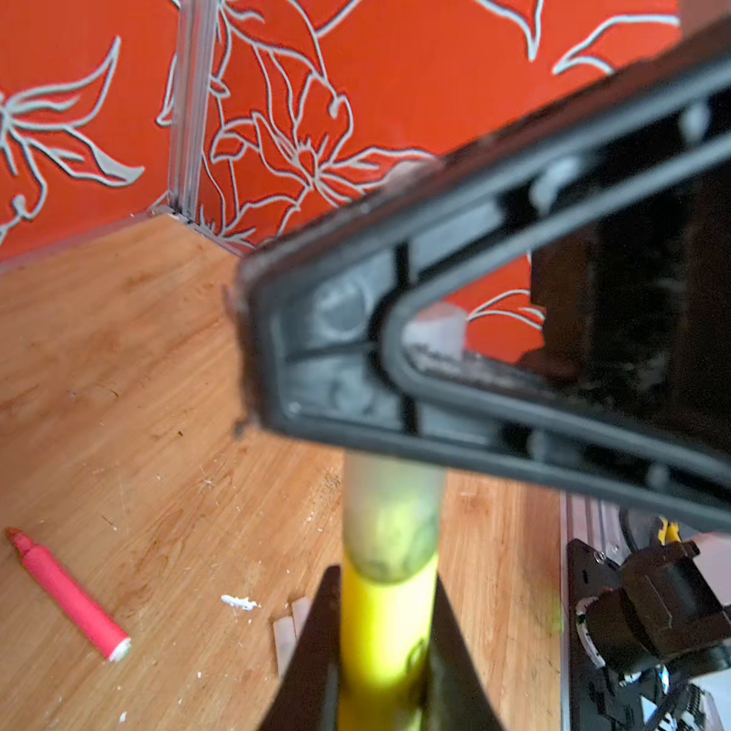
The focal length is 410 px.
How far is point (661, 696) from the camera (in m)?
0.409
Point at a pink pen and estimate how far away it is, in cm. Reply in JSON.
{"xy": [107, 635], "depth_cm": 28.1}
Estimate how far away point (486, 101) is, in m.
0.503
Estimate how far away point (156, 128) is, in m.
0.608
